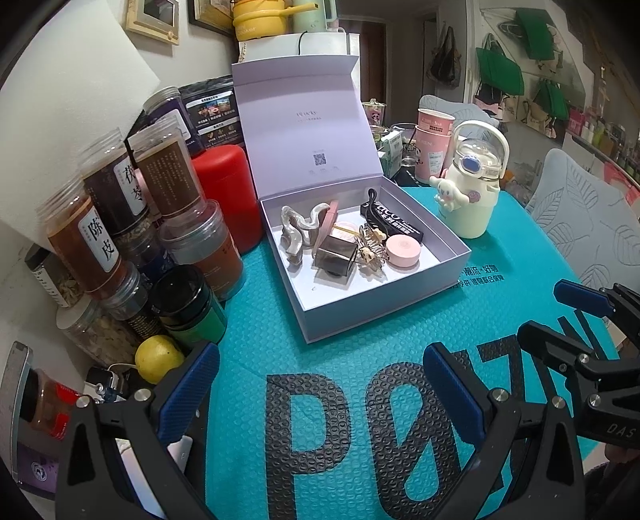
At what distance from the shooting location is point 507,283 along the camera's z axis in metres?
0.292

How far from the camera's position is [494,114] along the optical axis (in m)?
1.253

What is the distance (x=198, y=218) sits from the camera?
244 mm

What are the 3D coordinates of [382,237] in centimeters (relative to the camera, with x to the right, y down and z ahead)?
(8.2, -4.3, 30.8)

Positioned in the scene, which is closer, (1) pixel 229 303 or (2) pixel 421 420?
(2) pixel 421 420

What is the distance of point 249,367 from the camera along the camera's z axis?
0.775ft

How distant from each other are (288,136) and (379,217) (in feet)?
0.644

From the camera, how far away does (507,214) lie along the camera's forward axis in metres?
0.412

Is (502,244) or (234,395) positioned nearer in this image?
(234,395)

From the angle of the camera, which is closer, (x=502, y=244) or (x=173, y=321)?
(x=173, y=321)

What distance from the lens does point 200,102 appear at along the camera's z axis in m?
0.293

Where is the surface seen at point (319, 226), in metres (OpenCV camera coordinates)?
(0.000, -0.065, 0.362)

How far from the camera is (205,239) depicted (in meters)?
0.242

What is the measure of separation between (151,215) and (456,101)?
238.4 centimetres

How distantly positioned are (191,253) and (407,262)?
0.265m

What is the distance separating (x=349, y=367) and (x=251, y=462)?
0.446 feet

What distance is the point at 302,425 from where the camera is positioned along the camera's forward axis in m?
0.192
